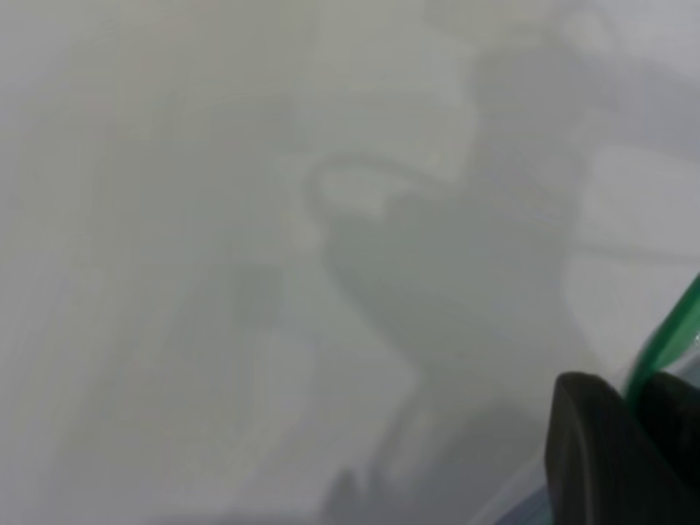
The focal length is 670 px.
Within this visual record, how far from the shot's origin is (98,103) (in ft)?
1.002

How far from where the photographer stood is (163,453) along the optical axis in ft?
0.809

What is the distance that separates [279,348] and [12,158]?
0.143 m

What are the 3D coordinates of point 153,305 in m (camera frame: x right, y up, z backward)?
(-0.081, -0.014, -0.268)

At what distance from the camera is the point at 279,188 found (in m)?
0.292

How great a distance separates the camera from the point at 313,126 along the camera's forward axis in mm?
305

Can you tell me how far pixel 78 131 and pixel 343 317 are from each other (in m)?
0.145

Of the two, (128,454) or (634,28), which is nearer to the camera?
(128,454)

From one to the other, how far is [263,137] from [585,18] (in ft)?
0.604

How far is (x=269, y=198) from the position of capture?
289 mm

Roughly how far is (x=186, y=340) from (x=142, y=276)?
34mm

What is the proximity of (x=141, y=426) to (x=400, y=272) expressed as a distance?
0.118m

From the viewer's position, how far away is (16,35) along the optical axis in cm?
31.1

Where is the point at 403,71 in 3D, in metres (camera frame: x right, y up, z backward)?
(0.022, 0.096, -0.323)

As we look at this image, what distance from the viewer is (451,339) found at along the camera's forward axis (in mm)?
274

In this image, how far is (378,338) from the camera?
0.271 m

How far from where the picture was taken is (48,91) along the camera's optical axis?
0.304 metres

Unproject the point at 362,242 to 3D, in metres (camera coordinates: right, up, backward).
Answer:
(0.002, 0.012, -0.286)

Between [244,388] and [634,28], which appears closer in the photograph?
[244,388]

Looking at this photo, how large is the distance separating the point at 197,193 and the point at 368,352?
0.333ft
